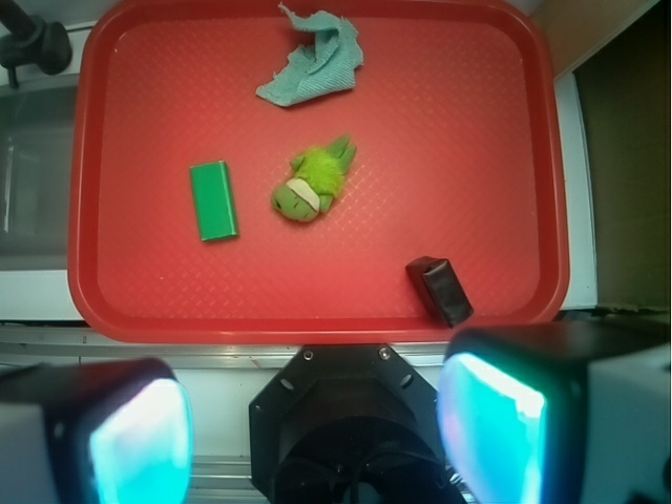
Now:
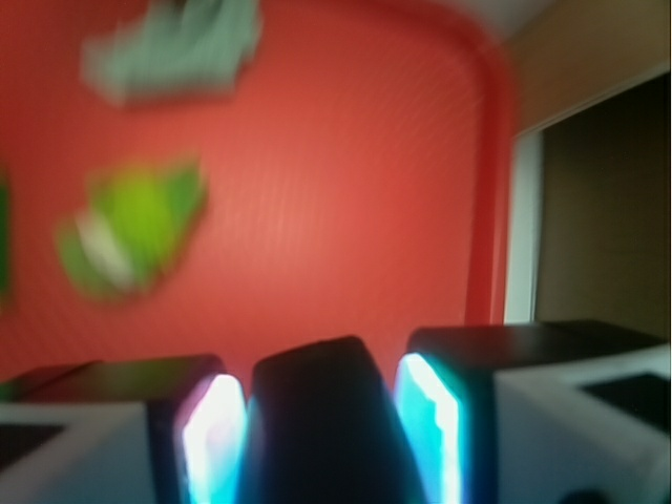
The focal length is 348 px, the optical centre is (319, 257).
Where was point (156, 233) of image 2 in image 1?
[330, 185]
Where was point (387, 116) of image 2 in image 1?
[457, 84]
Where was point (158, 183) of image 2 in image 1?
[324, 156]
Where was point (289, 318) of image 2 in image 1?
[414, 231]
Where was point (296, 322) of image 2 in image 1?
[419, 233]
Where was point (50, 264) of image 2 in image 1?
[265, 217]
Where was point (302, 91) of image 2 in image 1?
[396, 81]
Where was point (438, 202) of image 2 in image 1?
[504, 137]
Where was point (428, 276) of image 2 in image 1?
[506, 191]
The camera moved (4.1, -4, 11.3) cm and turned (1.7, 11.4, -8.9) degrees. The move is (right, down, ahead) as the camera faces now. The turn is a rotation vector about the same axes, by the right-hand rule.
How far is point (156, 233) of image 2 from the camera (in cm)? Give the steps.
Same point in image 1: (330, 185)
Lens distortion: small
Without the rotation = (330, 185) rotated by (-1.7, -11.4, 8.9) degrees = (271, 192)
Parallax in x = 271 - 156 = 115 px
Pixels from centre = 271 - 319 = -48 px
Depth = (focal length * move right - pixels from centre * move ahead) / parallax = (348 * 4.1 - (-48) * 11.3) / 115 = (1426.8 - (-542.4)) / 115 = 1969.2 / 115 = 17.1 cm
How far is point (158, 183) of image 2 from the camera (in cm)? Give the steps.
Same point in image 1: (324, 156)
Lens distortion: small
Without the rotation = (324, 156) rotated by (-1.7, -11.4, 8.9) degrees = (270, 162)
Parallax in x = 270 - 158 = 112 px
Pixels from centre = 270 - 319 = -49 px
Depth = (focal length * move right - pixels from centre * move ahead) / parallax = (348 * 4.1 - (-49) * 11.3) / 112 = (1426.8 - (-553.7)) / 112 = 1980.5 / 112 = 17.7 cm
